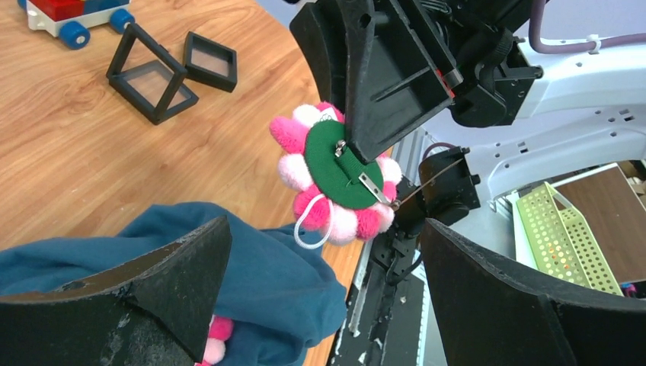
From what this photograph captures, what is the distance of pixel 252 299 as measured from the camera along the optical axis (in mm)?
204

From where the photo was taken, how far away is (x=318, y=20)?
0.201m

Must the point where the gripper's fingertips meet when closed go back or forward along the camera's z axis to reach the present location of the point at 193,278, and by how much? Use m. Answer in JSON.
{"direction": "back", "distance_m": 0.043}

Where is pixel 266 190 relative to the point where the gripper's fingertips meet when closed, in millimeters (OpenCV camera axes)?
(-78, -12, 267)

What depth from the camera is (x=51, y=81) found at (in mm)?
326

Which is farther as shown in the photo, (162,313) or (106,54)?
(106,54)

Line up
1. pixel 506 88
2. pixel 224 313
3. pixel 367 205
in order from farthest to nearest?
pixel 506 88 > pixel 224 313 > pixel 367 205

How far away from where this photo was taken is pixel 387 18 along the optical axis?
18.5cm

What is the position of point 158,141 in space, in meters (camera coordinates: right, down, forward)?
(-0.189, -0.049, 0.362)

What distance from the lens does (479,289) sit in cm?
9.2

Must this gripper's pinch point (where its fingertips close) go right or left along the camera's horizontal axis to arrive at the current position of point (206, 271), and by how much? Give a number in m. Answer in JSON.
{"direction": "left", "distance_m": 0.043}

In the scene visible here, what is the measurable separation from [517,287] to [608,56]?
325mm

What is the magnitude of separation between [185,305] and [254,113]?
1.315 ft

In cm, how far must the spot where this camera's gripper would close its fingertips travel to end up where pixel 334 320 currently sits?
11.2

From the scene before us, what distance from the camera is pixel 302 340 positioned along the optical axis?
0.190 metres

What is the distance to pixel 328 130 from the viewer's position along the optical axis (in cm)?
14.4

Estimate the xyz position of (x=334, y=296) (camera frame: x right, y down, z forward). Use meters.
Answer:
(0.004, 0.077, 0.228)

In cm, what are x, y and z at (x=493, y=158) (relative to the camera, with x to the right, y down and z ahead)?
(20.9, -3.5, 41.7)

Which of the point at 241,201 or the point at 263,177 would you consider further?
the point at 263,177

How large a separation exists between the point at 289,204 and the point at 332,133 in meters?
0.291

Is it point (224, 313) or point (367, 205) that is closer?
point (367, 205)

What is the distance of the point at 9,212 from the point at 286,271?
0.743 feet

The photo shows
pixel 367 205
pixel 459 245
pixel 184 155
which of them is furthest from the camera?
pixel 184 155

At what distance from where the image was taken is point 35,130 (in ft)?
0.973

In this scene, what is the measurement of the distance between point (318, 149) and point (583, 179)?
4106 millimetres

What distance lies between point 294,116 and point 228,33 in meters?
0.463

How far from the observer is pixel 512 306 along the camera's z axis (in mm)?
77
